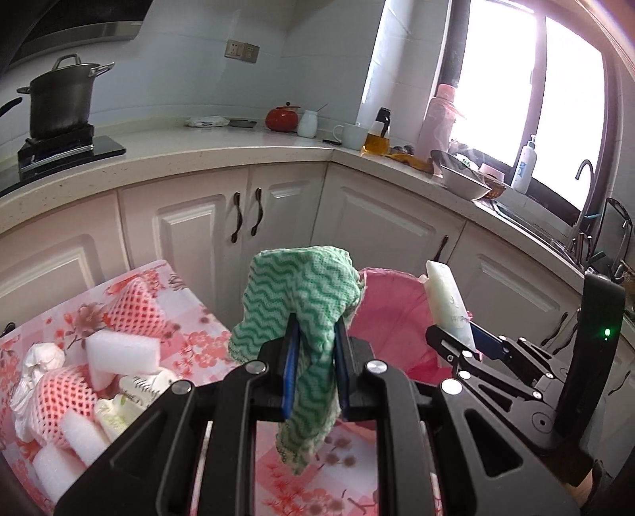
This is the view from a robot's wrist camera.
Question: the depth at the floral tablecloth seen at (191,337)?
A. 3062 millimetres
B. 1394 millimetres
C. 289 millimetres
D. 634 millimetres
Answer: C.

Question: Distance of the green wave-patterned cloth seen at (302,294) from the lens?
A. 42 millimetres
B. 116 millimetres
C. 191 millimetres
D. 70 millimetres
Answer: B.

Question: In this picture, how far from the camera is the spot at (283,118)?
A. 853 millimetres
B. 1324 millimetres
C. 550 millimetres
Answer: A.

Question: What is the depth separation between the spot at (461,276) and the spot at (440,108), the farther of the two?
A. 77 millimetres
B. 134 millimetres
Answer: B.

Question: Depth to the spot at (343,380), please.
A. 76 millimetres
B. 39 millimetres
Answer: A.

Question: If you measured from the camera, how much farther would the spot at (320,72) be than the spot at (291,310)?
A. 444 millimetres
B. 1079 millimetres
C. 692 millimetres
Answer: C.

